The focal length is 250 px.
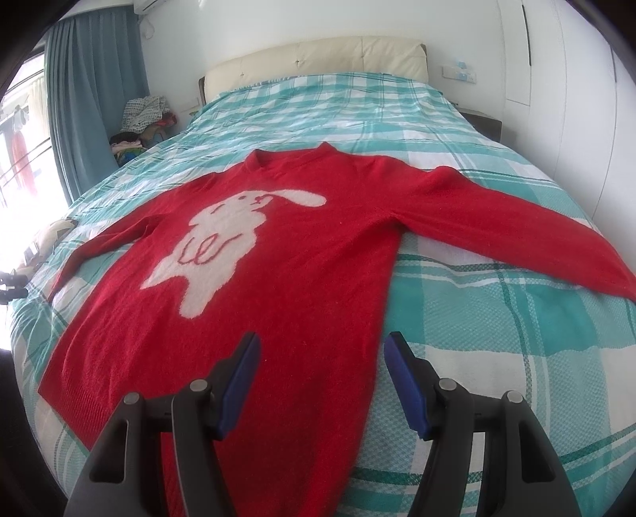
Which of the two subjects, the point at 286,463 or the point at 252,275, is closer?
the point at 286,463

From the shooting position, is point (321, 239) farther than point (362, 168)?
No

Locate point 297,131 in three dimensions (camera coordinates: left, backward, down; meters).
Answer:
(0.068, -0.632, -0.416)

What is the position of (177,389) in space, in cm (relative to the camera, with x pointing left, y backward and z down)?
(9.1, -12.5, 7.4)

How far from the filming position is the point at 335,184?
0.288m

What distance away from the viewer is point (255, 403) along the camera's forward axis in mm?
116

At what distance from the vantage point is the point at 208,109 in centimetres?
134.6

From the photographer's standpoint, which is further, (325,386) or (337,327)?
(337,327)

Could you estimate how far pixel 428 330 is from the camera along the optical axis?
146mm

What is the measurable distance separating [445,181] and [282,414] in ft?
0.918

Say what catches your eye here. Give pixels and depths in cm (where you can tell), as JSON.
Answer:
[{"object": "red sweater", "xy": [310, 254], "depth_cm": 20.6}, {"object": "headboard", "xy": [318, 60]}, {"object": "bed", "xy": [496, 318], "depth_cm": 14.3}]

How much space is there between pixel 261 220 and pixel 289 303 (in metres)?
0.126

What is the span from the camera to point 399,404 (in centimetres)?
11.3

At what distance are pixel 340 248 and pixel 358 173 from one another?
149 millimetres

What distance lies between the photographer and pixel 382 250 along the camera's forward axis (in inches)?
7.98

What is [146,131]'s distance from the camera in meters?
1.533

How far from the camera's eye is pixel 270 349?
14.1 centimetres

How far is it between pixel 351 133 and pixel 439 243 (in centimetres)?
42.9
